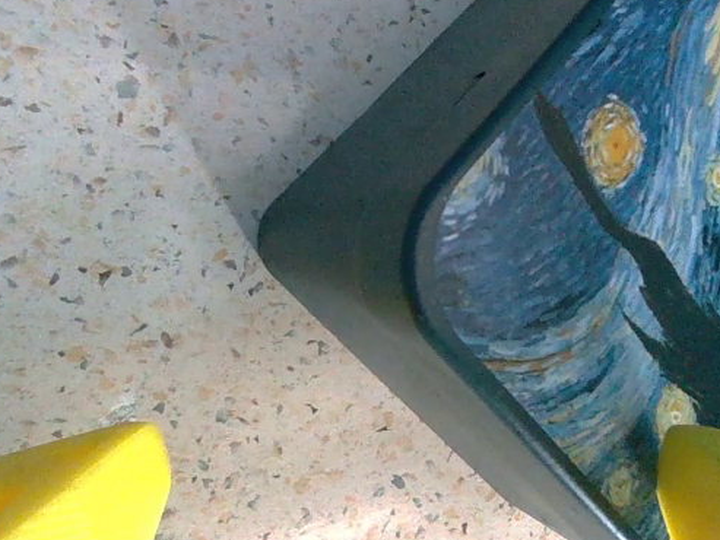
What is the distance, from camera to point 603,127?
0.078 m

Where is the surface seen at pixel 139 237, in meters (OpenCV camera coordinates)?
(-0.047, -0.007, 0.124)

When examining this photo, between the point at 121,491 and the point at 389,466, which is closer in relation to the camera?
the point at 121,491

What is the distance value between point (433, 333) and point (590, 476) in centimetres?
3.7

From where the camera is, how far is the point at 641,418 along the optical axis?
0.286ft

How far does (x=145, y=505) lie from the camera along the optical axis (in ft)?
0.300

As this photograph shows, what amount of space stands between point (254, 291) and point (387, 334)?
58mm

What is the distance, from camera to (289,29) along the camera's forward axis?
13.4 centimetres

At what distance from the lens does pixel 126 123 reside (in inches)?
4.78

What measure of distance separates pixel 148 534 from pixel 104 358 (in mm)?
43

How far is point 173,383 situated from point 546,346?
86 mm

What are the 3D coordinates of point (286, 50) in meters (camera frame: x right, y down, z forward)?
(-0.017, -0.052, 0.134)

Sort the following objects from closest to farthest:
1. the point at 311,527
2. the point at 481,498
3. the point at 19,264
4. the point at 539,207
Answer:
the point at 539,207 < the point at 19,264 < the point at 311,527 < the point at 481,498

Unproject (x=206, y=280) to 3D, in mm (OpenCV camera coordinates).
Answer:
(-34, 2, 131)

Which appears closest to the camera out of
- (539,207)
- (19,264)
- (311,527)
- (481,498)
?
(539,207)

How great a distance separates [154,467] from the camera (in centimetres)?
9.4

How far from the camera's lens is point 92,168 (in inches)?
4.70

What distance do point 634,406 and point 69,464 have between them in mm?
81

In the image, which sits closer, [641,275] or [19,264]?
[641,275]

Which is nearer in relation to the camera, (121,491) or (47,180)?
(121,491)

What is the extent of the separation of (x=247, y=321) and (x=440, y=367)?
0.229 ft

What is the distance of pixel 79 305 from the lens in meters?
0.121

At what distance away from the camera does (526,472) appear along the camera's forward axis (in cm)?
9.6
